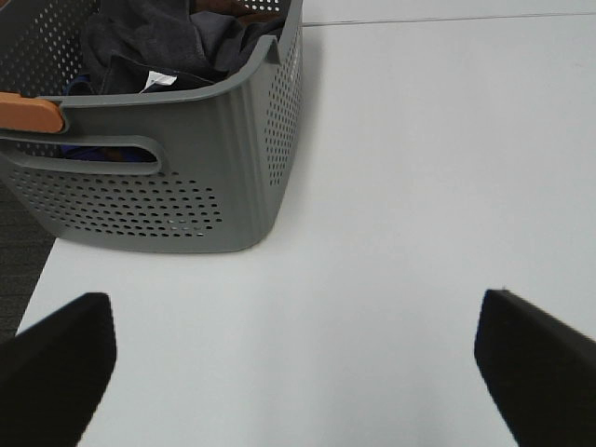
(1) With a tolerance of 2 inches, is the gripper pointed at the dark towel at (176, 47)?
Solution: no
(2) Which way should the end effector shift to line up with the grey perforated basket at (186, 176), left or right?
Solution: left
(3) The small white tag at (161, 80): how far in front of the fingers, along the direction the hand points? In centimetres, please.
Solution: 32.4
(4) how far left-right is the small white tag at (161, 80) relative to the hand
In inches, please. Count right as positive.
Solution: -4.5
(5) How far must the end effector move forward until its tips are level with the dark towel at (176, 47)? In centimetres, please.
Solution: 36.4
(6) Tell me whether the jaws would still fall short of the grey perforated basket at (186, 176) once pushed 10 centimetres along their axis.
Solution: yes
